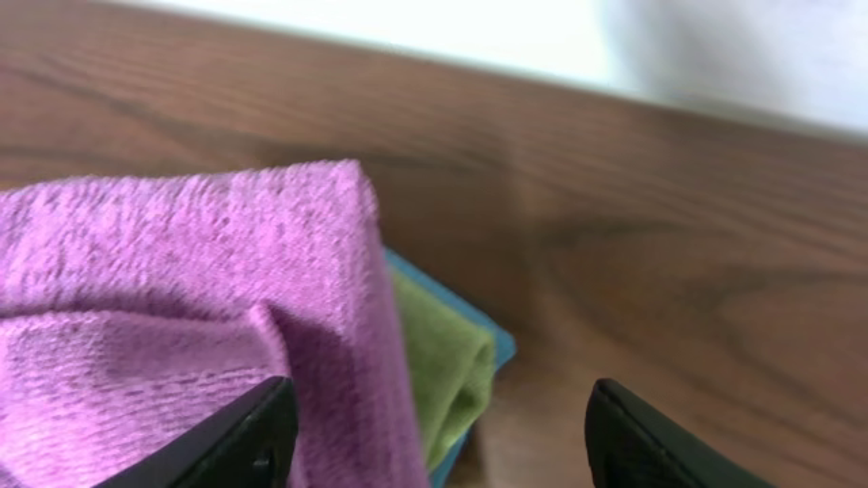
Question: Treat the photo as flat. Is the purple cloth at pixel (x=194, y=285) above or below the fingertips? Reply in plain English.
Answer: The purple cloth at pixel (x=194, y=285) appears above the fingertips in the photo.

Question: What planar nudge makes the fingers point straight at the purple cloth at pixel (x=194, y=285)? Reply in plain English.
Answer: Adjust 6.9cm left and 0.6cm up.

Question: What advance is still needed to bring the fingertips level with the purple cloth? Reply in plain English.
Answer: 3.7cm from the fingertips.

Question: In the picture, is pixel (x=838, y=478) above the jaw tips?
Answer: No.

